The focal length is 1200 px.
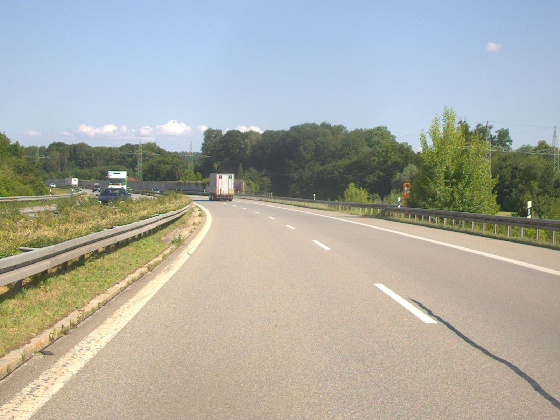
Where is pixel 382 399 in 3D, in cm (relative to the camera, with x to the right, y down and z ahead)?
(75, 139, 884)

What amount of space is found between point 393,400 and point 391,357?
7.59 feet

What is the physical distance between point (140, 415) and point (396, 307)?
8.06 metres

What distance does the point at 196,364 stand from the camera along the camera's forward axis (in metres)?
10.6

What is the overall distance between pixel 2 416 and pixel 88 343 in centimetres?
386

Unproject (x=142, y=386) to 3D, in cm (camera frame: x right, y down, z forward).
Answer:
(-108, 137, 942)

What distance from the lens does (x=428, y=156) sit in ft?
228

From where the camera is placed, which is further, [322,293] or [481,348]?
[322,293]

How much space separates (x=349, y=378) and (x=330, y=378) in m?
0.16

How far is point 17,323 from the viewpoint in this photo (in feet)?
39.2

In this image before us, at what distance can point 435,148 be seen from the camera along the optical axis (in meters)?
68.7

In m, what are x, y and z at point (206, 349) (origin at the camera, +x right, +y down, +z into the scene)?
(-0.72, 1.35, 11.70)

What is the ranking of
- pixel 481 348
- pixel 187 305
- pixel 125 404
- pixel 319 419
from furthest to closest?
pixel 187 305 > pixel 481 348 > pixel 125 404 > pixel 319 419

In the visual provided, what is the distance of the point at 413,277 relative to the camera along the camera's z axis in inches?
833

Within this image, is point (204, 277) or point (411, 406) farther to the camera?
point (204, 277)

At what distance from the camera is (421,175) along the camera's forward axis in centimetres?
7004

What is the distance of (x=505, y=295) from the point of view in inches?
691

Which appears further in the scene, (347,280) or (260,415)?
(347,280)

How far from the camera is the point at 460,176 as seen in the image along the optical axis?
6764 centimetres

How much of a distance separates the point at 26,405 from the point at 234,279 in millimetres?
12301

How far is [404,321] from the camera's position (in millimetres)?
14070

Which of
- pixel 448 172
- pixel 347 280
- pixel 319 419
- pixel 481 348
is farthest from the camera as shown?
pixel 448 172

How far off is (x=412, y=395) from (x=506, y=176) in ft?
200
